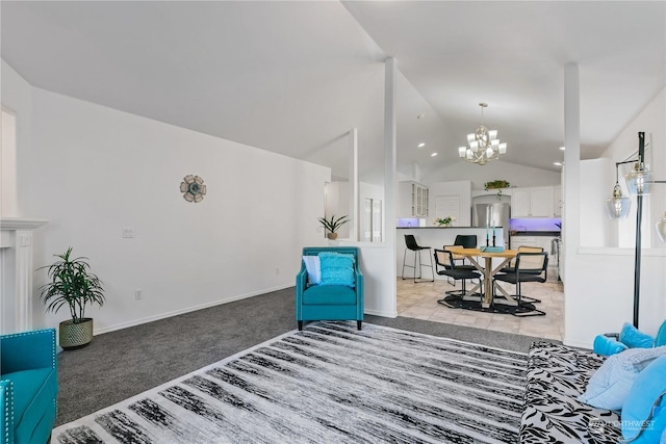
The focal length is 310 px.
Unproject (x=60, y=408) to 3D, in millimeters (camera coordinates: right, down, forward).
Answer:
(-1778, 1217, 2049)

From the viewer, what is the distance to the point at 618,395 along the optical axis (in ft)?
4.18

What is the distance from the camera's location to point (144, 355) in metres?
2.90

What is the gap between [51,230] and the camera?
3180mm

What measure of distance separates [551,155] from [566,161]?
4989 millimetres

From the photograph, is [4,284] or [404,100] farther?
[404,100]

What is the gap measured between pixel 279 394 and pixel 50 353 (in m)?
1.34

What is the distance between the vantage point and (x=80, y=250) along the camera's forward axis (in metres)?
3.38

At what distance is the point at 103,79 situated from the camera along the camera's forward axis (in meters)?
3.15

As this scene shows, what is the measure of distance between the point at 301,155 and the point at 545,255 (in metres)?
4.41

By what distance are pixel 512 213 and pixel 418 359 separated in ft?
25.8

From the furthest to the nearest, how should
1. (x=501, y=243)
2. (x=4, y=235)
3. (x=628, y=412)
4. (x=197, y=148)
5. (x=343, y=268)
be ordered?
(x=501, y=243) → (x=197, y=148) → (x=343, y=268) → (x=4, y=235) → (x=628, y=412)

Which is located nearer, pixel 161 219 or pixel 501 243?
pixel 161 219

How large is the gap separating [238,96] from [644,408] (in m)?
4.35

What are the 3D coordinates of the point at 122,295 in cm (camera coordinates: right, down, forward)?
(-249, 87, 370)

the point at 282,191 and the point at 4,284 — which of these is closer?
the point at 4,284

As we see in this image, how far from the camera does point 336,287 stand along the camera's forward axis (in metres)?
3.51

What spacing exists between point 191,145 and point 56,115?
1502 mm

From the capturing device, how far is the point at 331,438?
1.74 meters

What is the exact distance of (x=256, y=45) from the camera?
326 centimetres

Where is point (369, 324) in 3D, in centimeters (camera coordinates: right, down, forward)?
(44, 122, 371)

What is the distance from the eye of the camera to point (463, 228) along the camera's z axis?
6.36m

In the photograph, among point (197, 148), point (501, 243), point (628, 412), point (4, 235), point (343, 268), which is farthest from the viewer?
point (501, 243)
